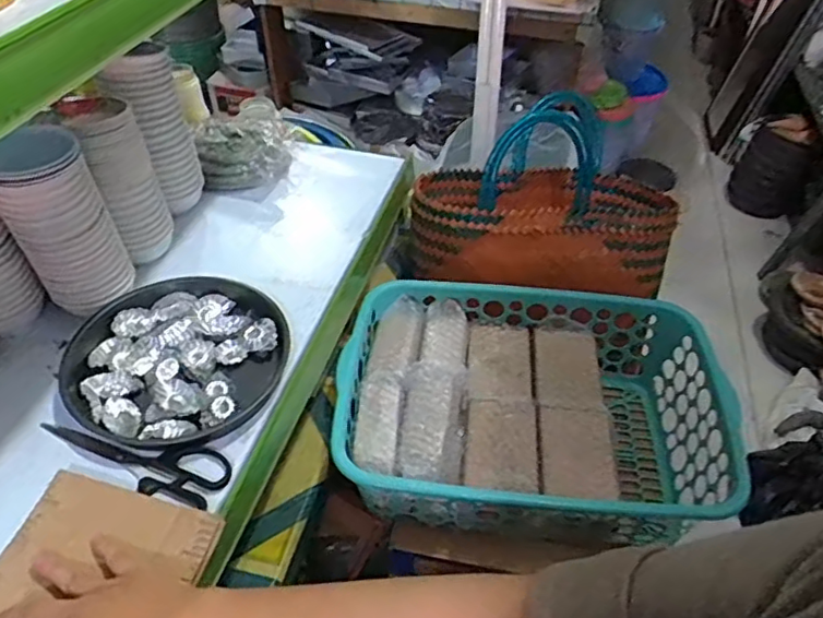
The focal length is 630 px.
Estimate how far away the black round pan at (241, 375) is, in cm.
65.0
